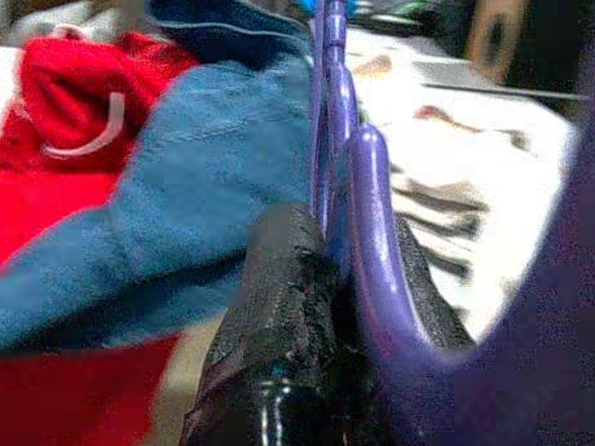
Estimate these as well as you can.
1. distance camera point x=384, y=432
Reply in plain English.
Maybe 63 millimeters.
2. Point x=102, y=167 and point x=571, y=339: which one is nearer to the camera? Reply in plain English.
That's point x=571, y=339.
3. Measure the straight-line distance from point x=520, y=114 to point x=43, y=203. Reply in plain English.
Around 793 millimeters, point to point.
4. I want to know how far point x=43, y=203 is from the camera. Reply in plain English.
Close to 381 millimeters.
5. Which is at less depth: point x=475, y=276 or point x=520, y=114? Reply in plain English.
Point x=475, y=276 is the nearer one.
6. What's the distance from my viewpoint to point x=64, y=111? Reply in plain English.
Its depth is about 409 millimeters.
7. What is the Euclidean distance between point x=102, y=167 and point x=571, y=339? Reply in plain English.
roughly 415 millimeters
